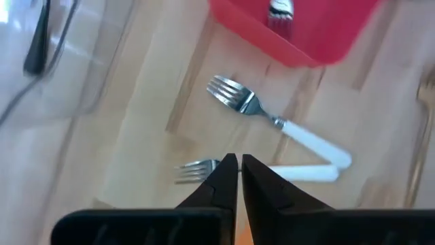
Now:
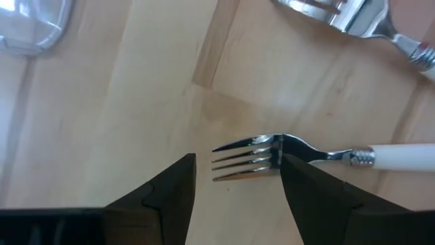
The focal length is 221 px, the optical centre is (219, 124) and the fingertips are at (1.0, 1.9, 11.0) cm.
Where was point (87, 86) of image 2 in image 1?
[107, 132]
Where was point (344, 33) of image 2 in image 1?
[243, 112]
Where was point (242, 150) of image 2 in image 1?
[193, 167]
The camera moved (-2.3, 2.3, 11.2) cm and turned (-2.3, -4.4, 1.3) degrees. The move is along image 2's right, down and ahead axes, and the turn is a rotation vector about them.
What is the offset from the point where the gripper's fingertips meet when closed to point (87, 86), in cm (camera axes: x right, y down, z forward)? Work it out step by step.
Match in image 1: (107, 132)
Lens distortion: small
Without the rotation = (107, 132) rotated by (2.3, 4.4, -1.3) degrees = (128, 125)
Shift in x = 128 - 87 = 41 px
Pixels from centre = 128 - 219 = -91 px
Depth = (focal length × move right - pixels from centre × move ahead) / shift = (221 × (-2.3) - (-91) × 11.2) / 41 = (-508.3 - (-1019.2)) / 41 = 510.9 / 41 = 12.5 cm
Right of the camera = (x - centre x) × depth / focal length = (87 - 219) × 12.5 / 221 = -7.5 cm
Down from the camera = (y - centre y) × depth / focal length = (86 - 124) × 12.5 / 221 = -2.1 cm
From the fingertips = (right, down, depth) - fingertips = (-7.5, -2.1, 12.5) - (1.0, 1.9, 11.0) = (-8.5, -4.0, 1.5) cm
If I closed now, would that point be between the fingertips? no
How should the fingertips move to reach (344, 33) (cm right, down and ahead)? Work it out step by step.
Match in image 1: (243, 112)
Lens distortion: small
Without the rotation = (243, 112) rotated by (2.3, 4.4, -1.3) degrees = (260, 102)
Shift in x = 260 - 344 = -84 px
Pixels from centre = 260 - 219 = 41 px
Depth = (focal length × move right - pixels from centre × move ahead) / shift = (221 × (-2.3) - 41 × 11.2) / (-84) = (-508.3 - 459.2) / (-84) = -967.5 / (-84) = 11.5 cm
Right of the camera = (x - centre x) × depth / focal length = (344 - 219) × 11.5 / 221 = 6.5 cm
Down from the camera = (y - centre y) × depth / focal length = (33 - 124) × 11.5 / 221 = -4.7 cm
From the fingertips = (right, down, depth) - fingertips = (6.5, -4.7, 11.5) - (1.0, 1.9, 11.0) = (5.5, -6.6, 0.5) cm
If I closed now, would that point be between the fingertips? no
